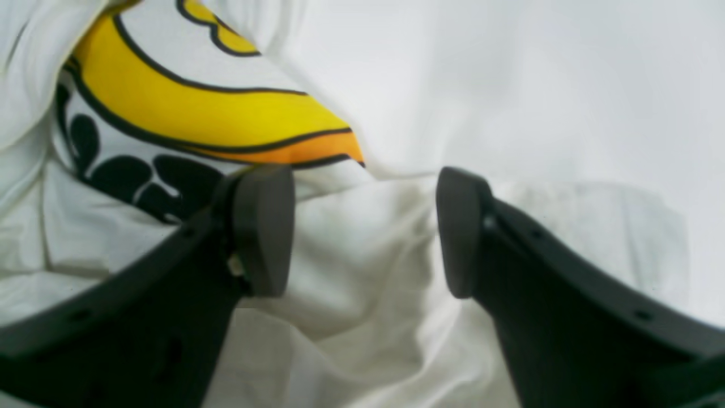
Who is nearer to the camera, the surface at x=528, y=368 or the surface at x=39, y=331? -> Should be the surface at x=39, y=331.
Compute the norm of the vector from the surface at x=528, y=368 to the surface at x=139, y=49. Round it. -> Somewhere around 19 cm.
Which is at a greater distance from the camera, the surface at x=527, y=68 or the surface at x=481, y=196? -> It's the surface at x=527, y=68.
